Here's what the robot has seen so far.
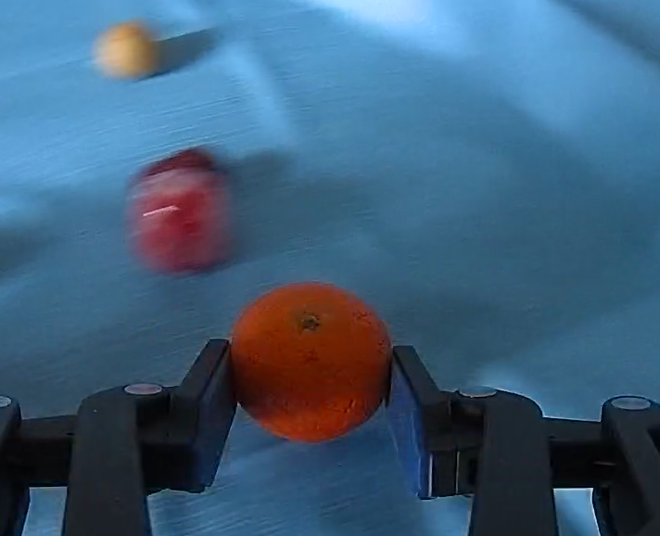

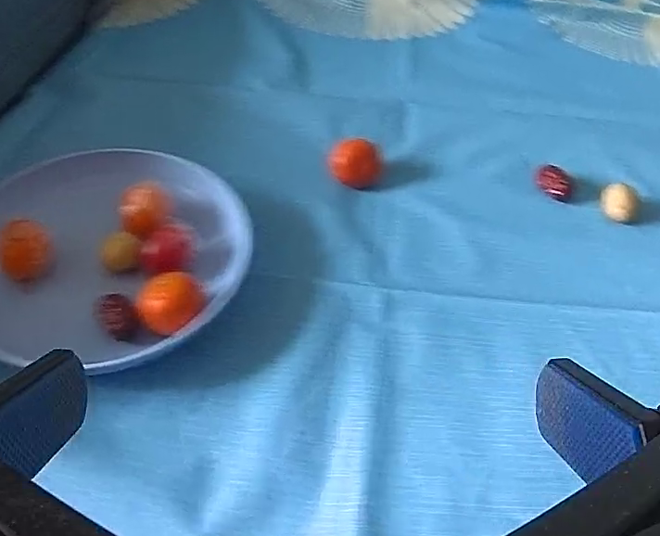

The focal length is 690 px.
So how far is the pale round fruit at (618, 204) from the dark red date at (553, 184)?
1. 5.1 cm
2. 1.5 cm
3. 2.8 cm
1.
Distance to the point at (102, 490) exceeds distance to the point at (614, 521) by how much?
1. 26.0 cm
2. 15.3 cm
1.
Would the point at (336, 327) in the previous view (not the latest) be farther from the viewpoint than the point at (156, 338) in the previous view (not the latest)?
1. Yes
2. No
2.
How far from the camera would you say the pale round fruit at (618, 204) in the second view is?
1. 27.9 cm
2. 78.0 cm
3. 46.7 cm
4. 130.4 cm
3.
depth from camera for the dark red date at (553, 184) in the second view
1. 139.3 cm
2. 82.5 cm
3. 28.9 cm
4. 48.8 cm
4.
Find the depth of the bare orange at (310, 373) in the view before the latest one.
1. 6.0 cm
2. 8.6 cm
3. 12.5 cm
3.
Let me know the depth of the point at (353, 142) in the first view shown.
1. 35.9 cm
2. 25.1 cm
2.
